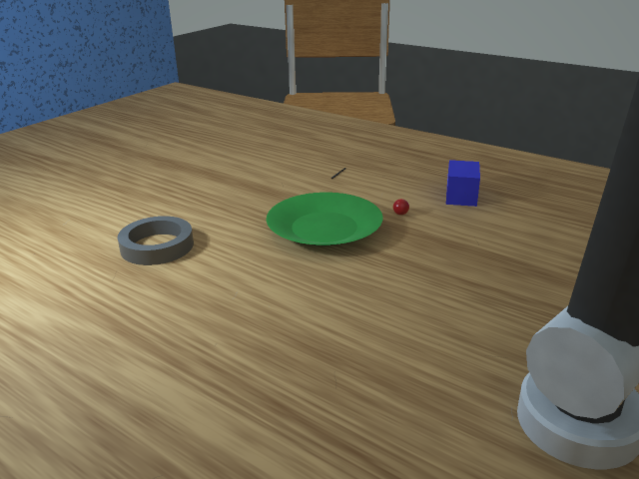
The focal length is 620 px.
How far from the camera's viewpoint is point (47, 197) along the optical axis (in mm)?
1069

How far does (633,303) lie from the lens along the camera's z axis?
47.9cm

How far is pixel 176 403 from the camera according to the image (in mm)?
623

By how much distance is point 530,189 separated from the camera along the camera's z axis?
1064 millimetres

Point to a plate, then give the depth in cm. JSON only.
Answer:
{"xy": [324, 219], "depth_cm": 96.9}

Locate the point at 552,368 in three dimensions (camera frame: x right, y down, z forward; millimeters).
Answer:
(200, 111, 531)

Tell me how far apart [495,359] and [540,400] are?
10.6 centimetres

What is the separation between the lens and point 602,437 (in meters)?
0.531

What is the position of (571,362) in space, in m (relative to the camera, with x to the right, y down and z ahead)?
(0.209, 0.103, 0.515)

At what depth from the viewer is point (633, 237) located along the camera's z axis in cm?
45.4

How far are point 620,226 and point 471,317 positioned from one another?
30.6cm

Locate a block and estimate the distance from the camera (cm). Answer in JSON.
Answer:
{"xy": [463, 183], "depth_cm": 99.4}

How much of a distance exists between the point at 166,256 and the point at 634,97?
0.623m

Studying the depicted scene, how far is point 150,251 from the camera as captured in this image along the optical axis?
85.2 cm

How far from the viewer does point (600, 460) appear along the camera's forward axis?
535mm
